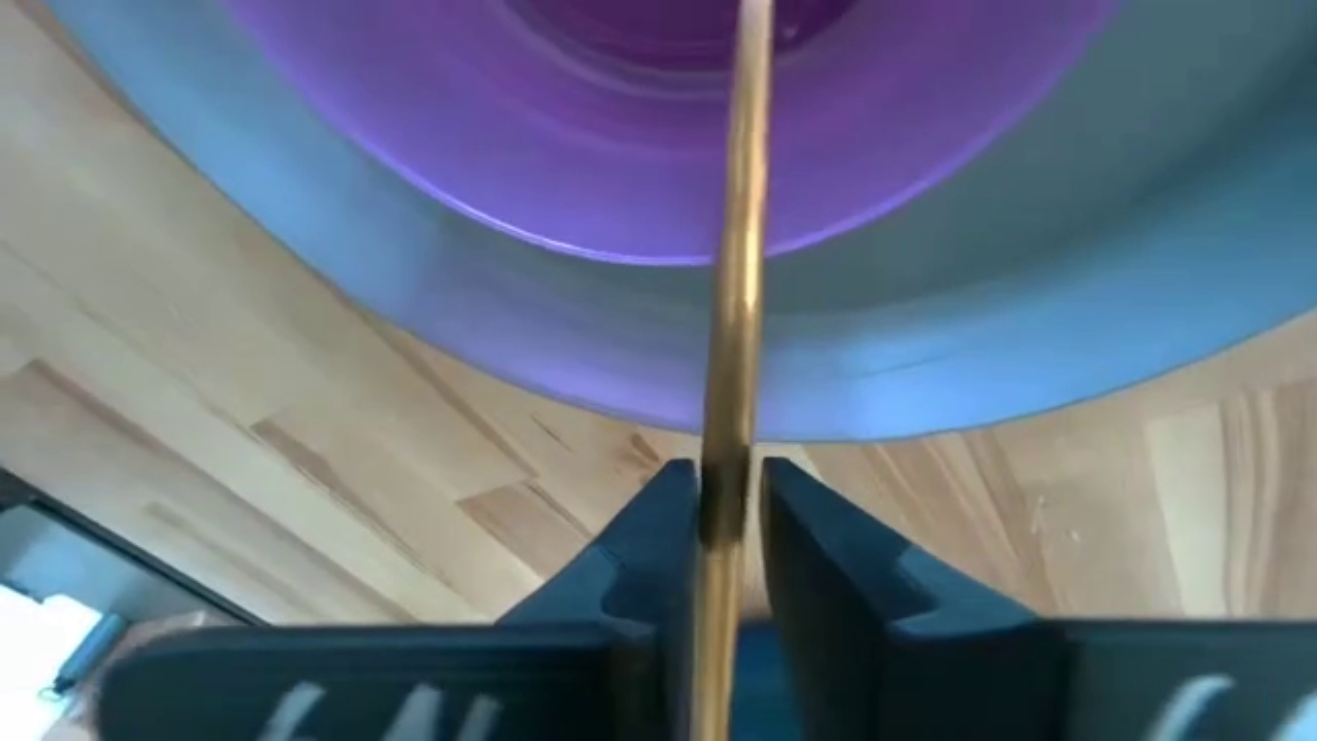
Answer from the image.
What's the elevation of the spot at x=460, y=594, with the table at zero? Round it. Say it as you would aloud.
zero centimetres
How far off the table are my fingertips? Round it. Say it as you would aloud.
seven centimetres
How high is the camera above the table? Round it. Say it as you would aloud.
fourteen centimetres
